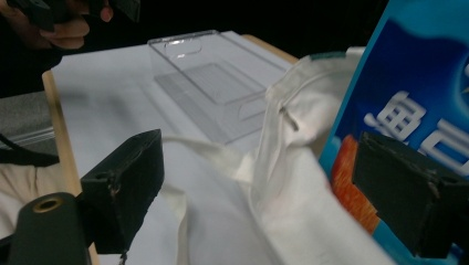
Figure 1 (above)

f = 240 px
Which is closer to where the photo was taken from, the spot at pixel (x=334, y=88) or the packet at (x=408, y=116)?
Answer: the packet at (x=408, y=116)
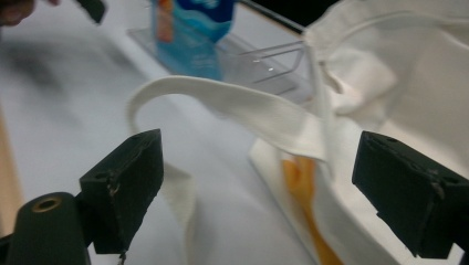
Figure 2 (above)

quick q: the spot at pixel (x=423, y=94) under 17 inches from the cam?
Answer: yes
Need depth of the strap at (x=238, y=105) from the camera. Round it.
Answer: roughly 5 inches
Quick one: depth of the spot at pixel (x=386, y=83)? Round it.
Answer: roughly 10 inches
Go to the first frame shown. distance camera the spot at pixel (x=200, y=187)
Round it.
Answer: roughly 12 inches
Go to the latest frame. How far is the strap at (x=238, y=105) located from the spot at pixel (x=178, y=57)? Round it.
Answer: roughly 8 inches
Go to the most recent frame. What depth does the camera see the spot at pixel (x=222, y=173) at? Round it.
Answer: roughly 9 inches
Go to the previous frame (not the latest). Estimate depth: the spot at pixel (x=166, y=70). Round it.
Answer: roughly 17 inches
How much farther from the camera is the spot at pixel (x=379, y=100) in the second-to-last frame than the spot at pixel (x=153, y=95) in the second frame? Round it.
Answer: 3 inches
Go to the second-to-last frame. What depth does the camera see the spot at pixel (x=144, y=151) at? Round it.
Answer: roughly 3 inches
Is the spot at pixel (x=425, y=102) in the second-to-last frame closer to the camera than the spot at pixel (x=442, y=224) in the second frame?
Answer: no
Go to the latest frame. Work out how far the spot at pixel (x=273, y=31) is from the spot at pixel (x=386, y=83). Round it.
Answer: roughly 13 inches
